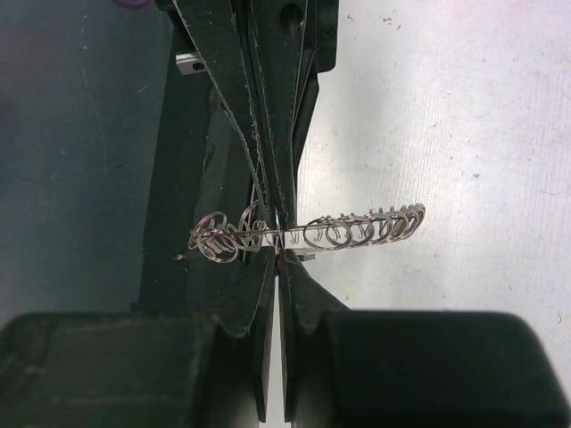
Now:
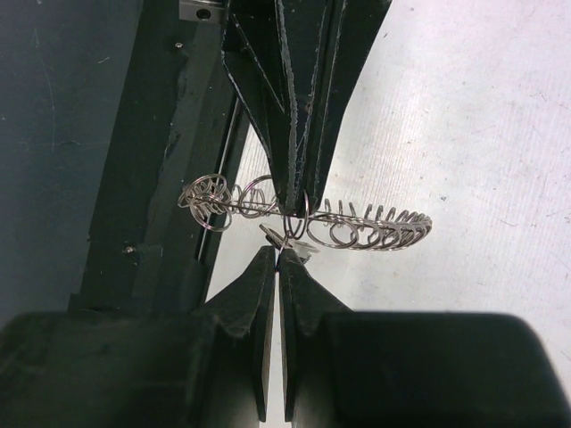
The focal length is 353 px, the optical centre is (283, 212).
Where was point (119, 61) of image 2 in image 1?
[155, 87]
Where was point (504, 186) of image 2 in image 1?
[539, 156]
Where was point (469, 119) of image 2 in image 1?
[493, 94]
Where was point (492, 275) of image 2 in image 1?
[538, 247]
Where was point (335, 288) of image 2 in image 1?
[377, 275]
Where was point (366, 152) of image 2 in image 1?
[393, 140]
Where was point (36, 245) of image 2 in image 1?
[97, 262]
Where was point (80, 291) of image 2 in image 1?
[139, 300]
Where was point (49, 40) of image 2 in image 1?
[95, 79]
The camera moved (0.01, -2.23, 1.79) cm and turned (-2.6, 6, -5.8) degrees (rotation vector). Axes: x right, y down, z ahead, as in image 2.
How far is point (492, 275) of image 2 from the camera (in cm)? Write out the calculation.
In image 1: (538, 247)
Lens distortion: small
With the camera's turn undone = (538, 247) rotated by (2.6, -6, 5.8) degrees = (481, 251)
Parallax in y = 251 - 275 = -24 px
Pixels from centre = 251 - 212 = 39 px
Depth = (focal length × move down - pixels from centre × move ahead) / parallax = (353 × (-2.23) - 39 × 1.79) / (-24) = (-787.19 - 69.81) / (-24) = -857 / (-24) = 35.7 cm
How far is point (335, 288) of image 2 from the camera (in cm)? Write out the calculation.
In image 1: (377, 275)
Lens distortion: small
With the camera's turn undone = (377, 275) rotated by (2.6, -6, 5.8) degrees = (332, 265)
Parallax in y = 265 - 288 = -23 px
Pixels from centre = 265 - 212 = 53 px
Depth = (focal length × move down - pixels from centre × move ahead) / parallax = (353 × (-2.23) - 53 × 1.79) / (-23) = (-787.19 - 94.87) / (-23) = -882.06 / (-23) = 38.4 cm
